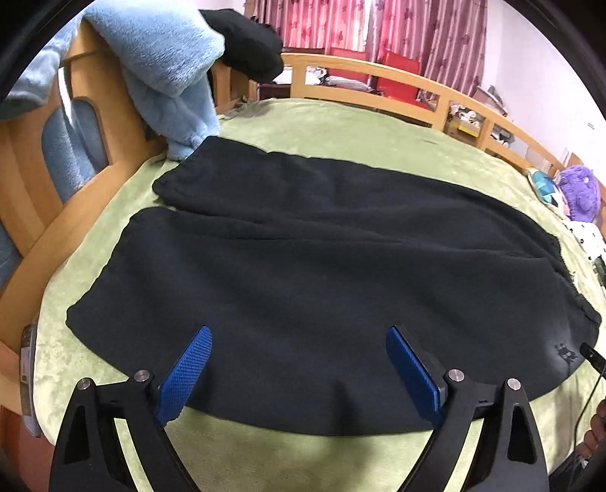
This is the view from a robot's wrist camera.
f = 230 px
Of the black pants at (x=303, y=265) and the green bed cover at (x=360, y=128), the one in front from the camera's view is the black pants.
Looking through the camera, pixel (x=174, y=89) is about 27.7 cm away.
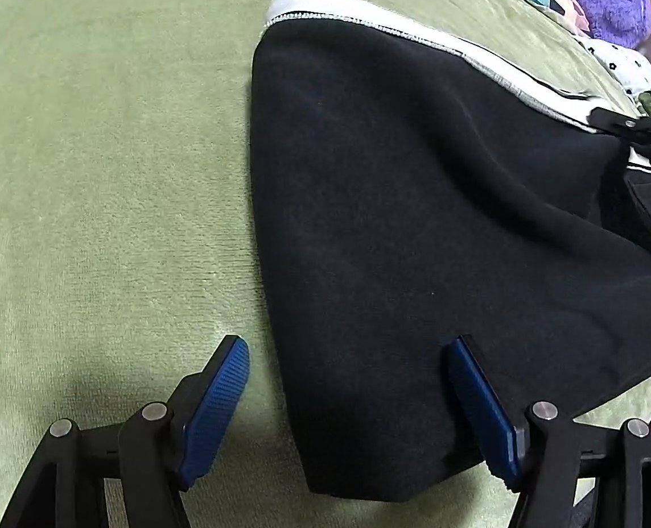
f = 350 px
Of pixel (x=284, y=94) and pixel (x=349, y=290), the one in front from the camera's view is pixel (x=349, y=290).
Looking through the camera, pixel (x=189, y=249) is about 12.7 cm away.
